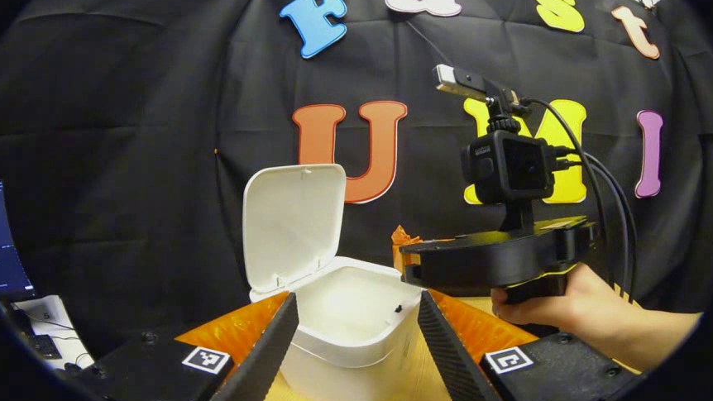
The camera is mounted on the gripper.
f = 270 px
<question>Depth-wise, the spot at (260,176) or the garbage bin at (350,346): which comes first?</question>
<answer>Looks like the garbage bin at (350,346).</answer>
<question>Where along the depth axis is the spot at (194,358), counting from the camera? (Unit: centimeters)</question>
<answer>6.2 cm from the camera.</answer>
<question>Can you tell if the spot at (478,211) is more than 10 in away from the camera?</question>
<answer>yes</answer>
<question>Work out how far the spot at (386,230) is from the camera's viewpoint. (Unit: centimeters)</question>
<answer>I'd estimate 64.3 cm.</answer>
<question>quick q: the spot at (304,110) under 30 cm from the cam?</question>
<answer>no</answer>
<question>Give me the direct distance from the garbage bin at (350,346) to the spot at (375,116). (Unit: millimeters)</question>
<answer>Roughly 567 mm in a straight line.</answer>
